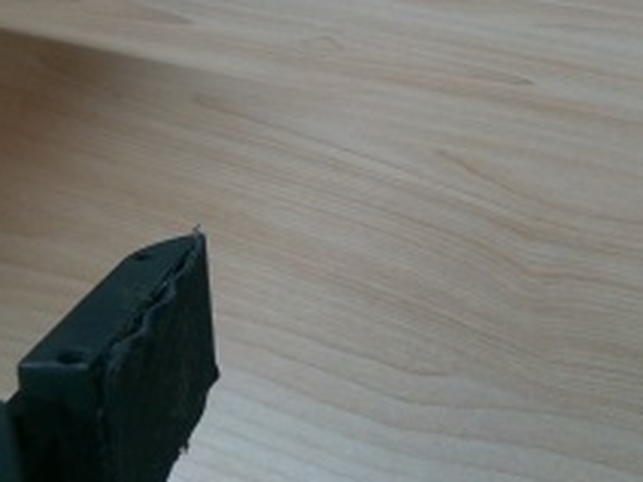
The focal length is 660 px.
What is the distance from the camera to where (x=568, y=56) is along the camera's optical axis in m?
0.305

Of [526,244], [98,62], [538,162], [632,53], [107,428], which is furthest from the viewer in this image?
[98,62]

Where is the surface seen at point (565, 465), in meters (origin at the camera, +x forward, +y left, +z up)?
(0.184, -0.070, -0.065)

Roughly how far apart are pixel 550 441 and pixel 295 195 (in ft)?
0.433

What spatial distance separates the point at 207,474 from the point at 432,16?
0.814 ft

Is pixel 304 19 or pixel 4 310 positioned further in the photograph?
pixel 304 19

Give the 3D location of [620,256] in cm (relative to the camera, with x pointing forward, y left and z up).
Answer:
(22.9, -10.8, -0.5)

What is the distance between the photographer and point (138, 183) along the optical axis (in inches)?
10.88

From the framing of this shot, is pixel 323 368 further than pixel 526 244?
No

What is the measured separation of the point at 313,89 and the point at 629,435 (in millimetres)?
198

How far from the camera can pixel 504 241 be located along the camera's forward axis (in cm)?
23.9

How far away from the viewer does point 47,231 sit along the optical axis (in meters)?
0.264

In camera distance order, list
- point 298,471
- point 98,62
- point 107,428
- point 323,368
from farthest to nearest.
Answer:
point 98,62 → point 323,368 → point 298,471 → point 107,428

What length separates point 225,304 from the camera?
233 millimetres

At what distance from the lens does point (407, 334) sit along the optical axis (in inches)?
8.56

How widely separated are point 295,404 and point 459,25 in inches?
8.50

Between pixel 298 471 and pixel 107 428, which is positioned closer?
pixel 107 428

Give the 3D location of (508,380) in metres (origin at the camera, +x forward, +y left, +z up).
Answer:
(0.203, -0.059, -0.044)

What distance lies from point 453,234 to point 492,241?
0.048ft

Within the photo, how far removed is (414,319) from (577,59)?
0.167 meters

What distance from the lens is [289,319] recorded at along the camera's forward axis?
0.226 meters

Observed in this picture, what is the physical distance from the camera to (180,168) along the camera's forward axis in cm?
27.9

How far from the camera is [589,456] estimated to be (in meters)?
0.185
